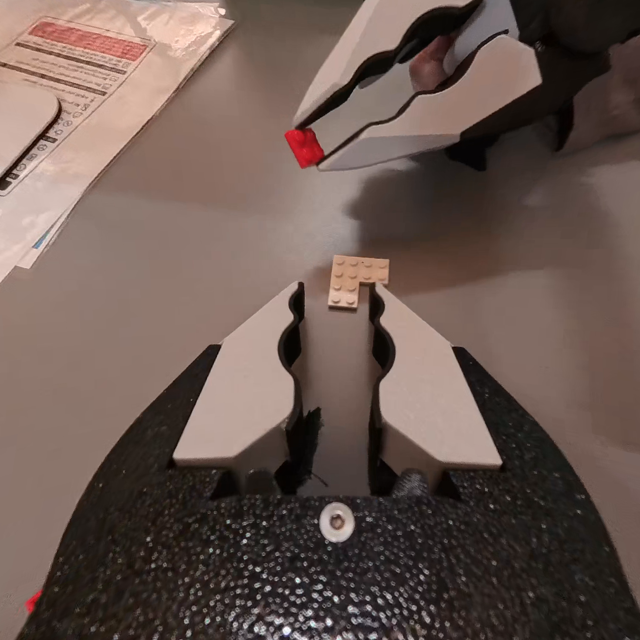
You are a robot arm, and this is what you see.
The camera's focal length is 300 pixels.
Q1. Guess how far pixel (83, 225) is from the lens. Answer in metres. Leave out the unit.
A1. 0.194

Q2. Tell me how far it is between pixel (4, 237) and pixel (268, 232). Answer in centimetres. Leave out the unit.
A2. 16.3

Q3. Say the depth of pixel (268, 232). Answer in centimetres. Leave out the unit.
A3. 18.5

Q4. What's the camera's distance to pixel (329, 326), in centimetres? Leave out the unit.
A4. 16.1

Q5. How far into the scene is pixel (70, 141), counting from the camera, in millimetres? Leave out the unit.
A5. 222

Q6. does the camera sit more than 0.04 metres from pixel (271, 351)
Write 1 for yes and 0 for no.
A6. 1

